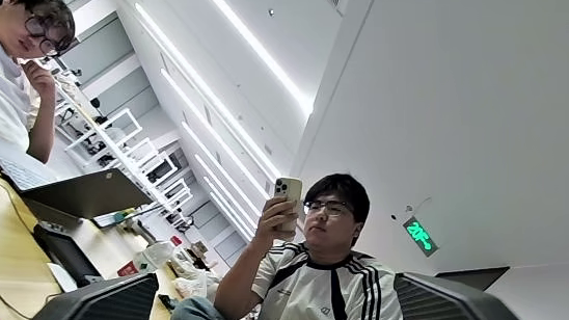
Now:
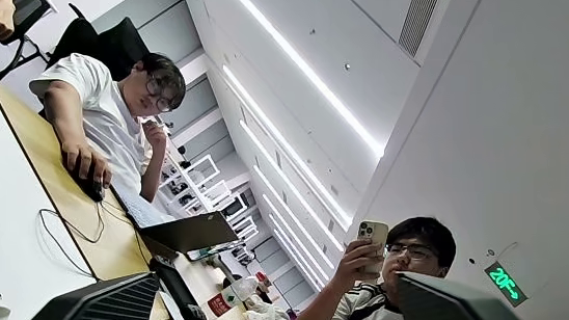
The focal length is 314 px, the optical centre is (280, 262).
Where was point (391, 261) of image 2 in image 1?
[311, 219]
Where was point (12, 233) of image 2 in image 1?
out of view
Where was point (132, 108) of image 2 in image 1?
[8, 48]
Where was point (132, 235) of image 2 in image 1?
[6, 198]
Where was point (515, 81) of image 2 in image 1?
[431, 36]
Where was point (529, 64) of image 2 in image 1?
[443, 18]
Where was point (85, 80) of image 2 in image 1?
out of view
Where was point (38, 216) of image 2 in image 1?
out of view
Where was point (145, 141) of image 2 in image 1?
[30, 87]
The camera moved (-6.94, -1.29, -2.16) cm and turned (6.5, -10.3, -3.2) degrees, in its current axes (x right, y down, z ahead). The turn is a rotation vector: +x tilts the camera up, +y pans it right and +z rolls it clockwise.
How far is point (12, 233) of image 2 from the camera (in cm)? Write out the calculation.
Match in image 1: out of view, so can't triangulate
Depth ≈ 39.2 cm
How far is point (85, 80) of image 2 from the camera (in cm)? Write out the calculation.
Match in image 1: out of view, so can't triangulate
Depth ≈ 96.4 cm
